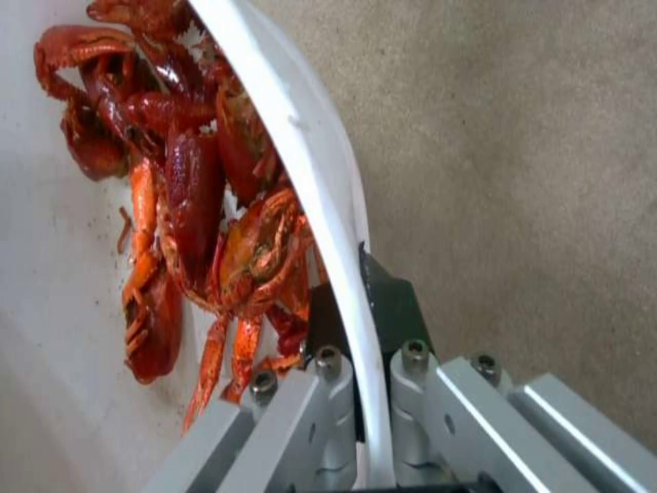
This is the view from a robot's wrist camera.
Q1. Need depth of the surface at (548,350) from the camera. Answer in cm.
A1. Approximately 61.9 centimetres.

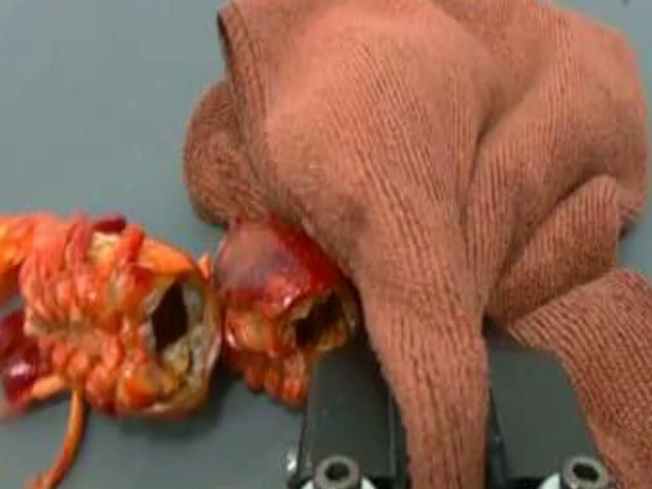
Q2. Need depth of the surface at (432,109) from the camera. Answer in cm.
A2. Approximately 12.5 centimetres.

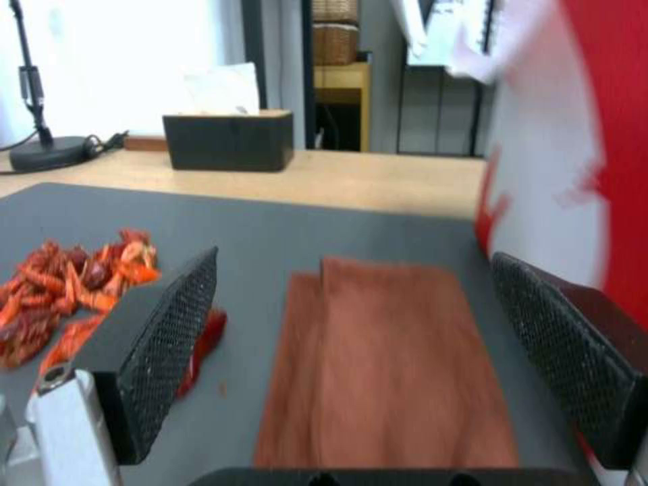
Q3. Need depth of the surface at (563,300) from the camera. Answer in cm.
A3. Approximately 8.9 centimetres.

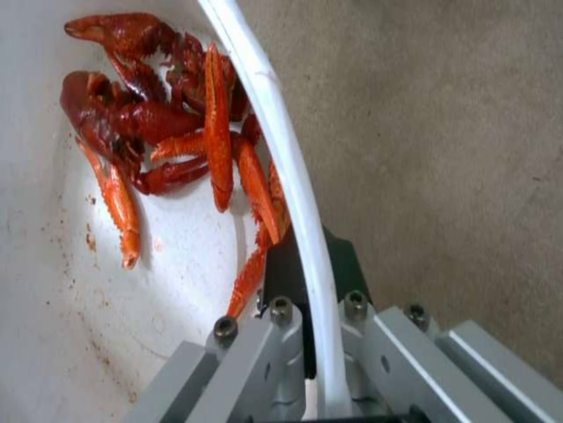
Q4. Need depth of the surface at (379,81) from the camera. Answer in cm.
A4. Approximately 64.0 centimetres.

